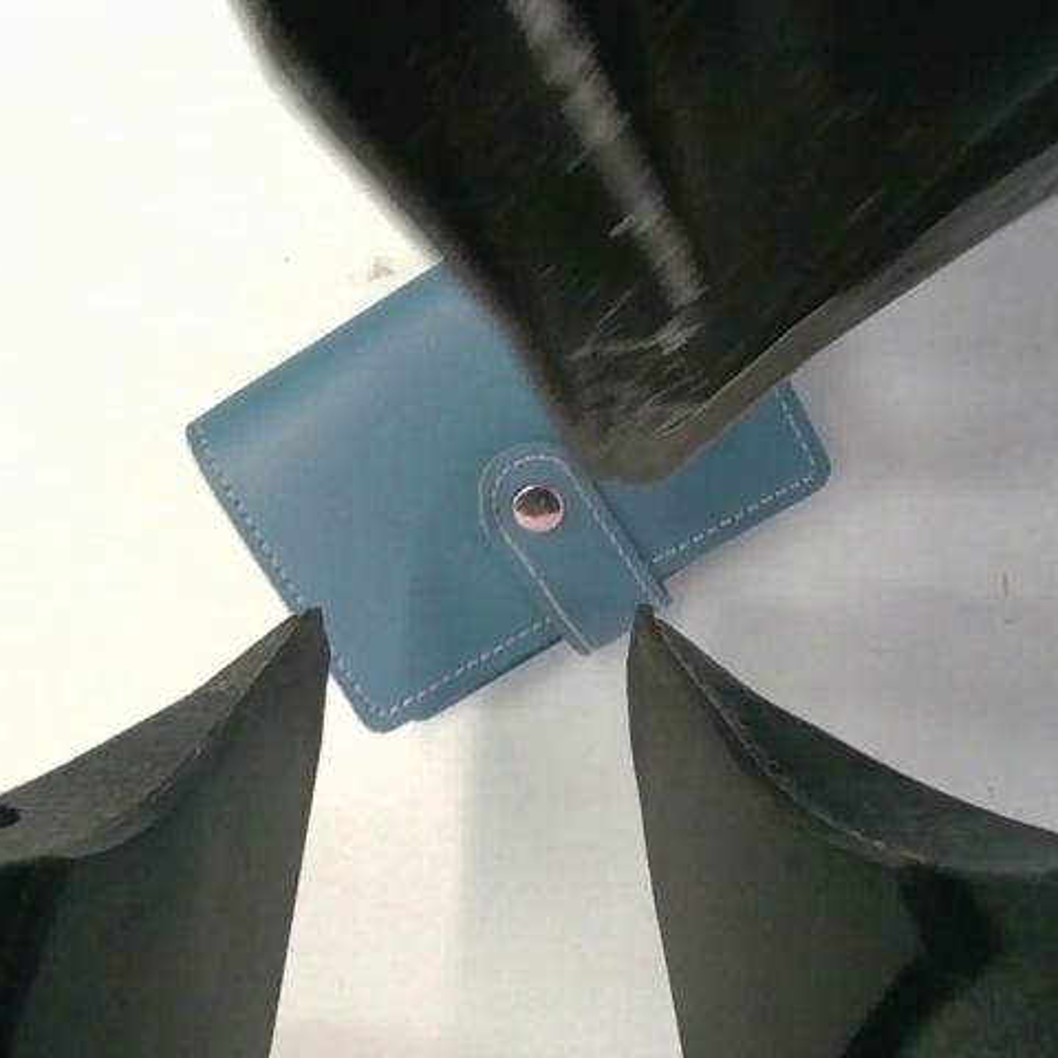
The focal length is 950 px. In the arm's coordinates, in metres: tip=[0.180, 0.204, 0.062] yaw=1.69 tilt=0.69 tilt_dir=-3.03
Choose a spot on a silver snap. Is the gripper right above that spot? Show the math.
Silver snap: at (536, 505)
Where the gripper would land: (474, 578)
Gap right in the image ≈ 0.011 m
Gap up in the image ≈ 0.015 m
Image right, in the arm's axes = (cos(yaw), sin(yaw)) = (cos(1.69), sin(1.69)) = (-0.119, 0.993)
Image up, in the arm's axes = (-sin(yaw), cos(yaw)) = (-0.993, -0.119)
Move = gap right × image right + gap up × image up = 0.011 × (-0.119, 0.993) + 0.015 × (-0.993, -0.119) = (-0.016, 0.009) m
Goal = tip + move = (0.180, 0.204) + (-0.016, 0.009) = (0.164, 0.213) m
Length of the move = √((-0.016)² + 0.009²) = 0.018 m
Lined up (within 0.02 m)? 0.018 < 0.02, so yes
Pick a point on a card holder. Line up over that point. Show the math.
Card holder: at (419, 516)
Where the gripper would land: (474, 578)
Gap right in the image ≈ -0.011 m
Gap up in the image ≈ 0.012 m
Image right, in the arm's axes = (cos(yaw), sin(yaw)) = (cos(1.69), sin(1.69)) = (-0.119, 0.993)
Image up, in the arm's axes = (-sin(yaw), cos(yaw)) = (-0.993, -0.119)
Move = gap right × image right + gap up × image up = -0.011 × (-0.119, 0.993) + 0.012 × (-0.993, -0.119) = (-0.011, -0.012) m
Goal = tip + move = (0.180, 0.204) + (-0.011, -0.012) = (0.169, 0.192) m
Length of the move = √((-0.011)² + (-0.012)²) = 0.016 m
Lined up to begin with (within 0.02 m)? 0.016 < 0.02, so yes
